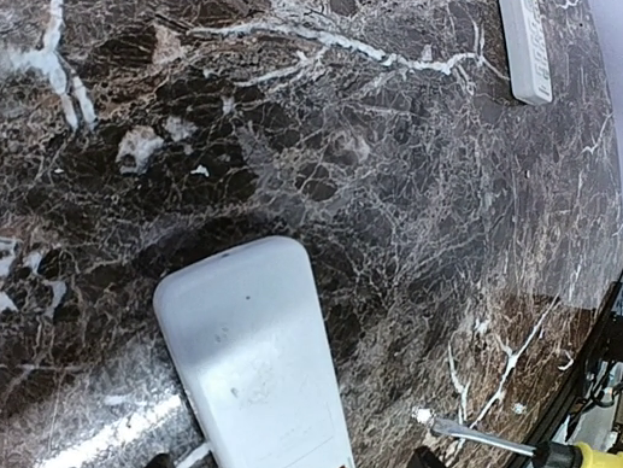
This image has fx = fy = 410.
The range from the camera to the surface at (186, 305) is 11.4 cm.
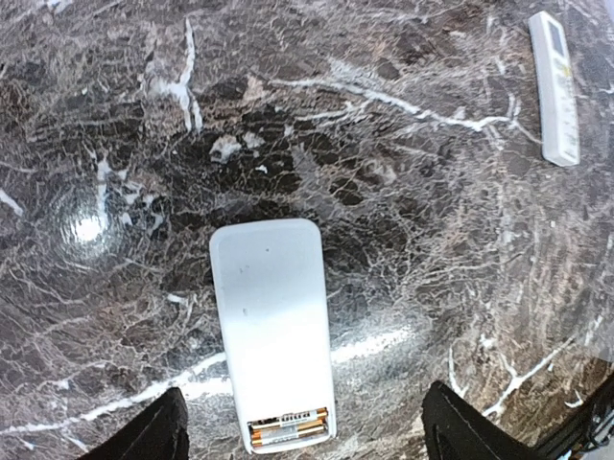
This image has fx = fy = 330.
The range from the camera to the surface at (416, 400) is 19.6 cm.
